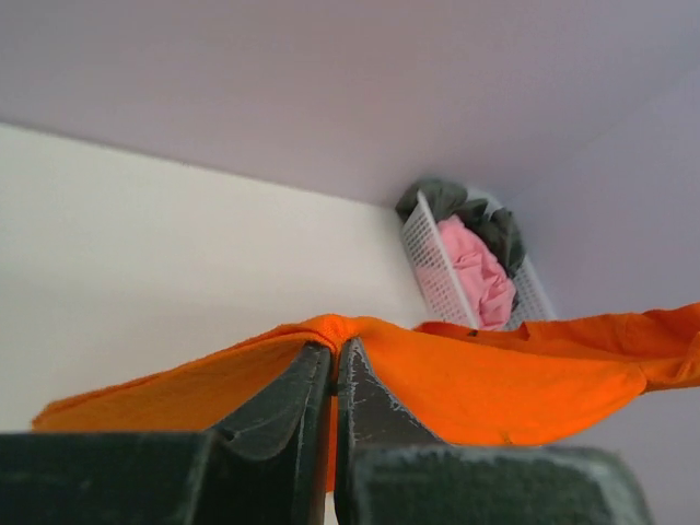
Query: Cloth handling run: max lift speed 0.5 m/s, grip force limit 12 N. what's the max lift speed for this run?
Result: The max lift speed is 0.5 m/s.
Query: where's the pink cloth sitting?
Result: The pink cloth is in the white perforated basket, next to some dark cloth.
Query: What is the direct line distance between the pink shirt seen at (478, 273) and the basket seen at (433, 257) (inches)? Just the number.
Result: 3.5
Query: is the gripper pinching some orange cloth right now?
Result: Yes, the gripper has orange cloth between its fingers.
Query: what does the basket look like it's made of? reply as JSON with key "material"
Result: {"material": "plastic"}
